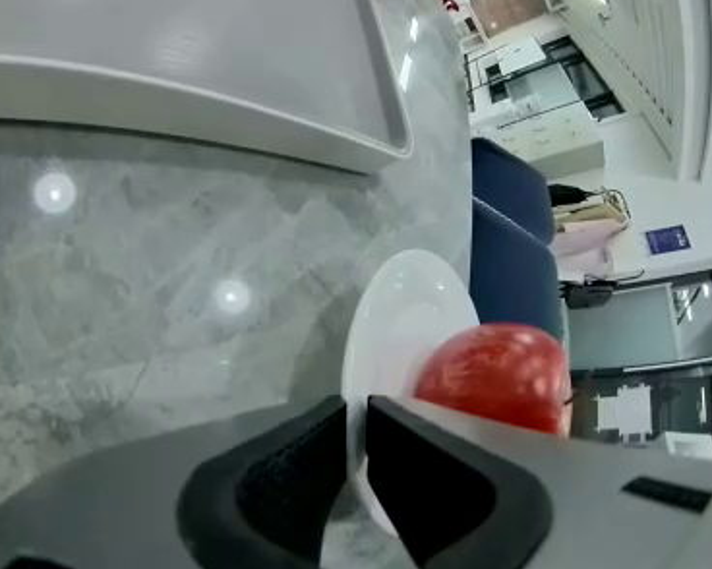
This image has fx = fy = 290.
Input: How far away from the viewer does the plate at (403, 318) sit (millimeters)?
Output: 148
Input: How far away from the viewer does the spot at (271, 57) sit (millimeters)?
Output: 131
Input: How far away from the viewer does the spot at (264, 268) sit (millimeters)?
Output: 130
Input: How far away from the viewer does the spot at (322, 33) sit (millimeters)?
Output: 164
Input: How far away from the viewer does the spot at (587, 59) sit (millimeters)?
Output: 3840
